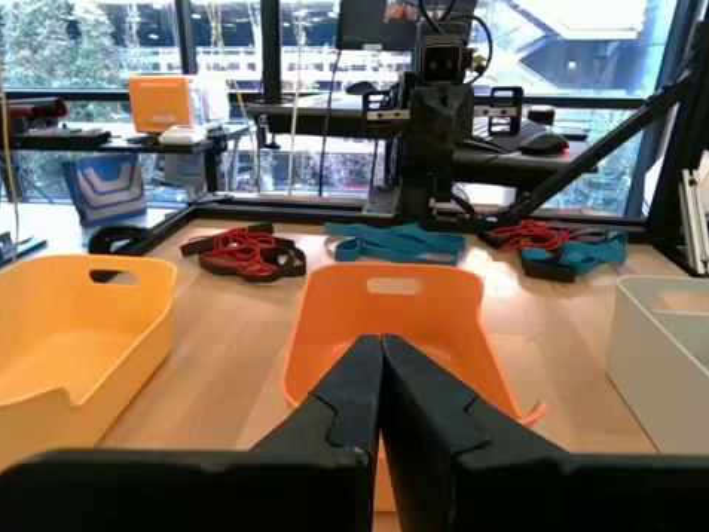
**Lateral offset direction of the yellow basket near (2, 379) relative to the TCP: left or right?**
That's left.

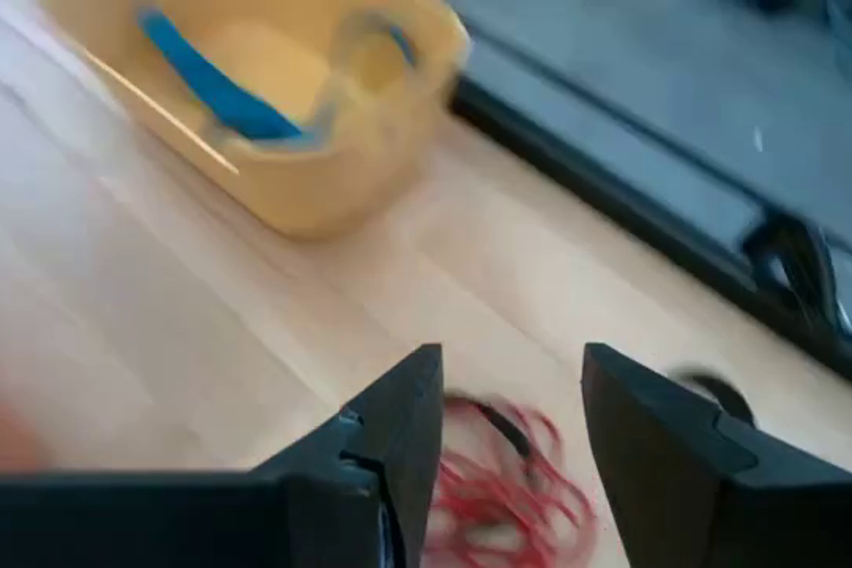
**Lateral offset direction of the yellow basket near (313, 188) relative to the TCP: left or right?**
That's left.

